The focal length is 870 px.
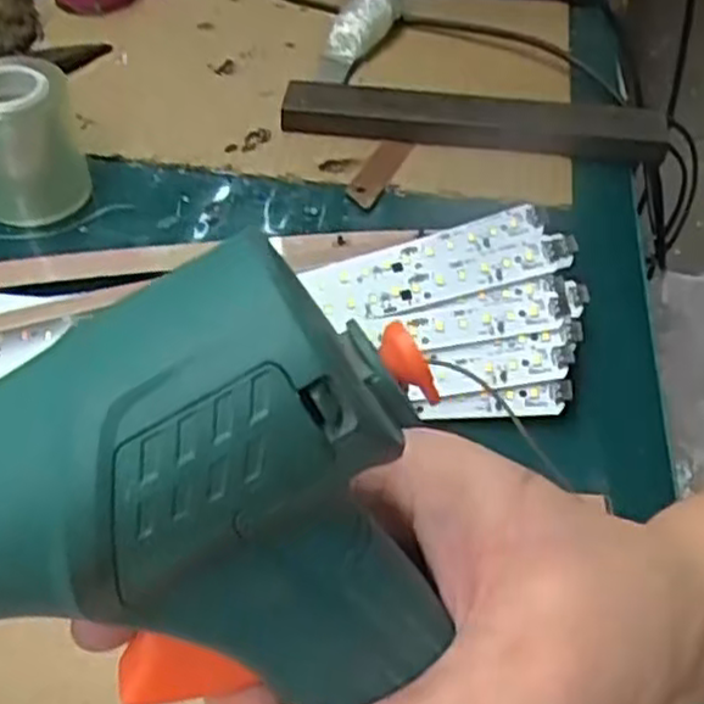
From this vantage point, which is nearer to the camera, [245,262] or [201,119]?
[245,262]

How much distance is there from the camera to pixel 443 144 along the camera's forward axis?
0.494 m

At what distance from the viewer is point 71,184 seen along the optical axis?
0.454 metres

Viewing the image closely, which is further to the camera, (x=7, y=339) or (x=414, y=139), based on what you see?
(x=414, y=139)

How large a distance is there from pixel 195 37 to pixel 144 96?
0.083 metres

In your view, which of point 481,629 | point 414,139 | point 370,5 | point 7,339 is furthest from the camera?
point 370,5

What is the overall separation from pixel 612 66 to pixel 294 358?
61.6cm

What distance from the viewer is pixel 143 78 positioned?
533mm

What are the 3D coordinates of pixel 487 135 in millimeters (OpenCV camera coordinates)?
(75, -120, 485)

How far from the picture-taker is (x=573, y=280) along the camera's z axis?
15.22 inches

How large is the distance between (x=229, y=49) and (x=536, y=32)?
0.193 m

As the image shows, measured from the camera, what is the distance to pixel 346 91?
1.593 ft

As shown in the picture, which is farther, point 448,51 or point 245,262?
point 448,51

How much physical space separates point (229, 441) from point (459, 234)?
0.286 meters

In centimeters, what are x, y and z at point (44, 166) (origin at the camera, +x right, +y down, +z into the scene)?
(-15.7, -9.5, 43.7)

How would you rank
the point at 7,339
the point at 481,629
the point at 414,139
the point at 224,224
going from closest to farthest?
the point at 481,629 → the point at 7,339 → the point at 224,224 → the point at 414,139

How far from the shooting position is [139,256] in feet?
1.356

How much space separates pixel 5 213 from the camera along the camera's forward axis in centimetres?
44.6

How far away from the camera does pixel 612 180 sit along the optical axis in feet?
1.560

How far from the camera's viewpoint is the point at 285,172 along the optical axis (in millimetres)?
475

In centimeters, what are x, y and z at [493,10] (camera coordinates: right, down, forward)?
(9.3, -22.6, 58.0)

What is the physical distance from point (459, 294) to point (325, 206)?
4.42 inches

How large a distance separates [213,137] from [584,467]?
0.282 m
